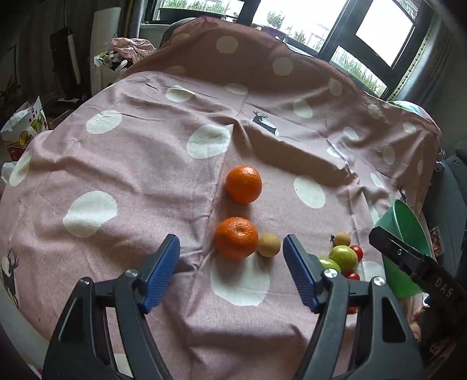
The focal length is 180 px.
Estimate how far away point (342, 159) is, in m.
0.337
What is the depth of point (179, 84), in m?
0.362
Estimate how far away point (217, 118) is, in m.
0.292
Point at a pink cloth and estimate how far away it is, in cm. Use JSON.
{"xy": [131, 163], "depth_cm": 20.6}
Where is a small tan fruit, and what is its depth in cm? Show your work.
Pixel: (269, 245)
Edges: (266, 257), (272, 233)
Apparent size = sqrt((272 - 266)^2 + (257 - 233)^2) = 25 px
True size: about 2.6 cm
Distance from the camera = focal length * true size / apparent size = 180 * 2.6 / 25 = 18.7 cm
